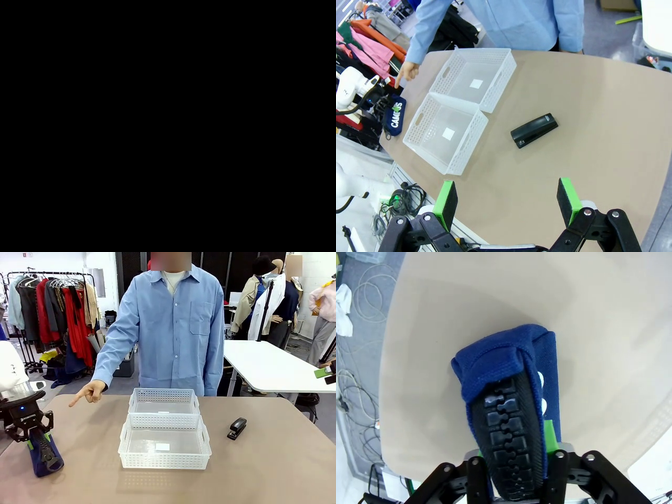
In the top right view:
<question>How far into the scene is the small white sticker seen at (447, 132), counting from the camera?
1) 122.6 centimeters
2) 65.4 centimeters</question>
<answer>2)</answer>
<question>I want to know how far the point at (542, 187) is from the camera.
1) 43.3 centimeters
2) 7.4 centimeters
3) 24.0 centimeters
4) 13.4 centimeters</question>
<answer>1)</answer>
<question>Estimate how far from the lens the point at (435, 37) is.
1) 1017.4 centimeters
2) 2236.2 centimeters
3) 462.9 centimeters
4) 210.6 centimeters</question>
<answer>4)</answer>
<question>Tell me the distance from the viewpoint to the point at (375, 85).
1) 72.6 centimeters
2) 36.4 centimeters
3) 144.8 centimeters</question>
<answer>1)</answer>
<question>how far away is the small white sticker seen at (447, 132) from the point at (487, 152)
1) 40.6 centimeters
2) 19.7 centimeters
3) 84.1 centimeters</question>
<answer>2)</answer>
<question>In the actual world, the point at (440, 143) is how far from the point at (642, 33)?
1) 797.5 centimeters
2) 490.5 centimeters
3) 185.6 centimeters
4) 301.7 centimeters</question>
<answer>3)</answer>
<question>What depth would a depth sensor at the camera report for the point at (389, 213)?
1) 78.3 centimeters
2) 7.4 centimeters
3) 16.2 centimeters
4) 35.6 centimeters</question>
<answer>1)</answer>
<question>Estimate how far from the lens the point at (642, 33) is.
1) 206.5 centimeters
2) 341.4 centimeters
3) 75.6 centimeters
4) 124.9 centimeters</question>
<answer>4)</answer>
